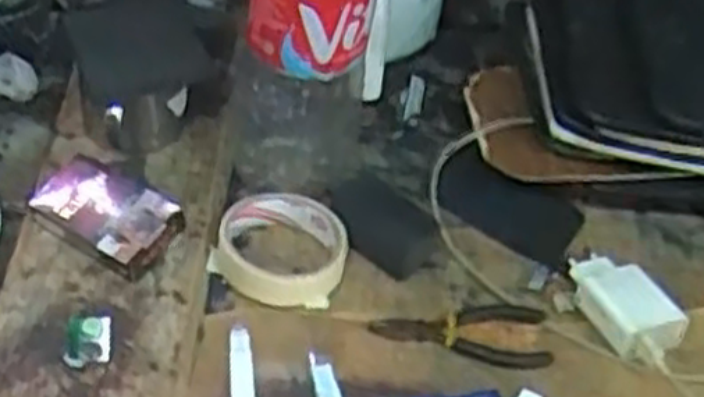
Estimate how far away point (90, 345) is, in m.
0.67
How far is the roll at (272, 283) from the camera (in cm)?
74.3
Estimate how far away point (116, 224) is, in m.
0.73
